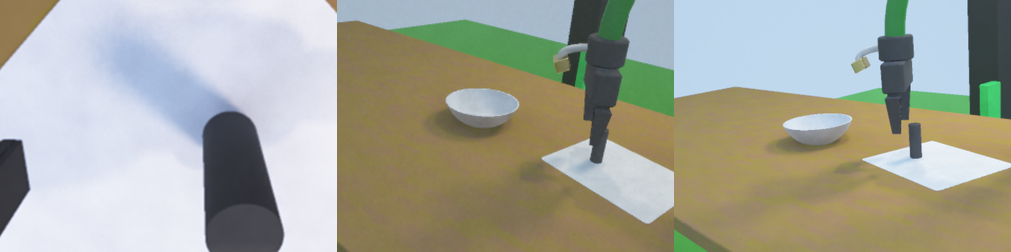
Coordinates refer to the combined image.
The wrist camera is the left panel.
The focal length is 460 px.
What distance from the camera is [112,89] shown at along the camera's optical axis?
0.211 meters

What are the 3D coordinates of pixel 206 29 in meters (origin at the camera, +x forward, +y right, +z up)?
(0.196, 0.017, 0.042)

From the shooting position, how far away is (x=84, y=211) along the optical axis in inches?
9.48

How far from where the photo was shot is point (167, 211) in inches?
9.38

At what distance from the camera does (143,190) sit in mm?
233

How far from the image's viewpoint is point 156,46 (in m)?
0.201

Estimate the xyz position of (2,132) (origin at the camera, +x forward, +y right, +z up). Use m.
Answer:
(0.223, -0.078, -0.003)

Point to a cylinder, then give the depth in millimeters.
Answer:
[238,194], 150 millimeters

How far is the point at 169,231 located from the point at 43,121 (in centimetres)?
8.6

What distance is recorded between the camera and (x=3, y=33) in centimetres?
20.3

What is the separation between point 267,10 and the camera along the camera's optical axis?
19.1 cm

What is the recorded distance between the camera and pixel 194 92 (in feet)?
0.686
